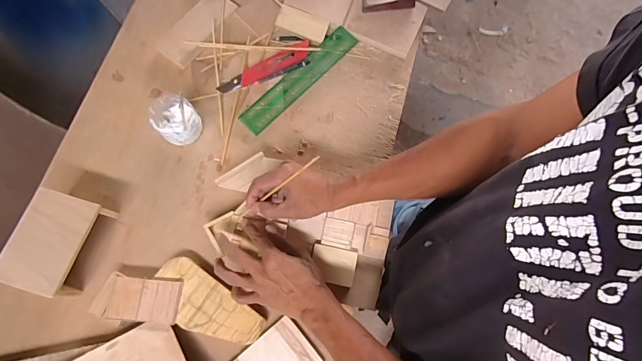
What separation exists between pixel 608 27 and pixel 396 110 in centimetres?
165.9

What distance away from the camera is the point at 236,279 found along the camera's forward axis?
475 mm

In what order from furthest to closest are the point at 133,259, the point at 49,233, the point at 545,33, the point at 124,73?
1. the point at 545,33
2. the point at 124,73
3. the point at 133,259
4. the point at 49,233

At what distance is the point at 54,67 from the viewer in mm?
871

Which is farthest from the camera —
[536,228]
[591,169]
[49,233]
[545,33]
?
[545,33]

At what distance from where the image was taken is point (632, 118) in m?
0.20

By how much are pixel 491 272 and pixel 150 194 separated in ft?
1.65

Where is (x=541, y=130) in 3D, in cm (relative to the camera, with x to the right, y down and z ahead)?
(20.0, -4.5, 32.2)

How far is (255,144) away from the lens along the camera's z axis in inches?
23.74

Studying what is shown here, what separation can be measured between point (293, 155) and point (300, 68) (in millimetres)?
157

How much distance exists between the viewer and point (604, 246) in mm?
202

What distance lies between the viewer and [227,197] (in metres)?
0.58

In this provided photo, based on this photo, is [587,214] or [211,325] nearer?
[587,214]

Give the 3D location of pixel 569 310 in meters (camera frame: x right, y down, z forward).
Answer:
(0.141, 0.074, 0.200)

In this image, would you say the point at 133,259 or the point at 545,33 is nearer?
the point at 133,259

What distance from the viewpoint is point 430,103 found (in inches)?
58.46

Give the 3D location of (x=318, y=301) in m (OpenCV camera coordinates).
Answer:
(-0.003, 0.156, 0.457)

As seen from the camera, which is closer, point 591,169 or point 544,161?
point 591,169

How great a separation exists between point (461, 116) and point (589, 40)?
0.74 m

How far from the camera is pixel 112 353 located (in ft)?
1.57

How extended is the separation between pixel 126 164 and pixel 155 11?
0.29 metres

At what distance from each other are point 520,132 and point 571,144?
0.377 ft

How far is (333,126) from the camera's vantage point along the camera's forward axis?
2.031ft
